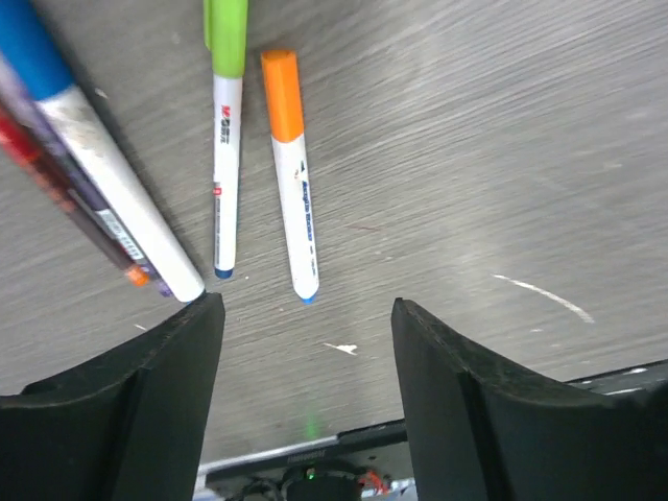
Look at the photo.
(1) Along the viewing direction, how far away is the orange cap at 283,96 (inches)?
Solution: 6.2 inches
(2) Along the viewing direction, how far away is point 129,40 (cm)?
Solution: 15.1 centimeters
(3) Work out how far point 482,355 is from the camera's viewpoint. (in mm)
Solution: 95 millimeters
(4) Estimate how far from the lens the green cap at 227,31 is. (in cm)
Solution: 14.3 centimeters
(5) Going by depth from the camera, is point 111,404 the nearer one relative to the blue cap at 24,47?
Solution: yes
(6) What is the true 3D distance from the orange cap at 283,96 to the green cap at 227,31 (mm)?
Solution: 28 millimeters
